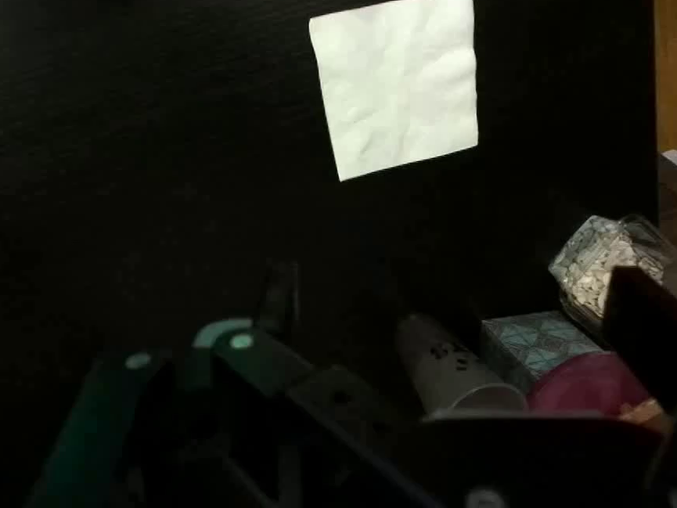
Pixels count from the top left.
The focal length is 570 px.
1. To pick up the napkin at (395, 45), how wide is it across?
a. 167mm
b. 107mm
a
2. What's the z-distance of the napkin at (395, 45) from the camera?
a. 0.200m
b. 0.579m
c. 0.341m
b
